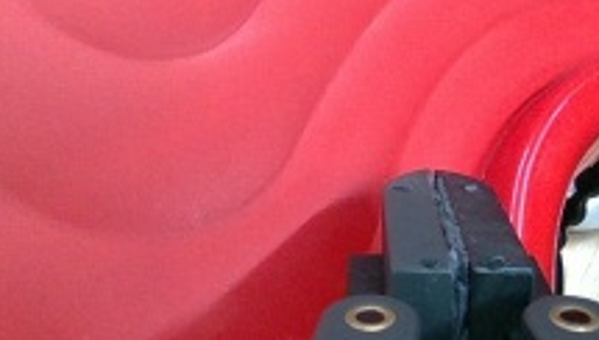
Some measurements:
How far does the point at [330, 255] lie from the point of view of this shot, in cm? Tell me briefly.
Seen from the camera, the point at [330, 255] lies at a depth of 12.4 centimeters.

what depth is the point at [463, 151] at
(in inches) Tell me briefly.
From where the picture was taken, the point at [463, 151] is about 5.3 inches away.

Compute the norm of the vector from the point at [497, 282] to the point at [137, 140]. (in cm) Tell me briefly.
The Euclidean distance from the point at [497, 282] to the point at [137, 140] measures 7.4 centimeters.

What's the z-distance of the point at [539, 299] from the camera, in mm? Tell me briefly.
The depth of the point at [539, 299] is 78 millimeters.

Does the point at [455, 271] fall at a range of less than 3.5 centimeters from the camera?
No

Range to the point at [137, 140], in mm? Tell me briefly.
The camera is separated from the point at [137, 140] by 121 millimeters.

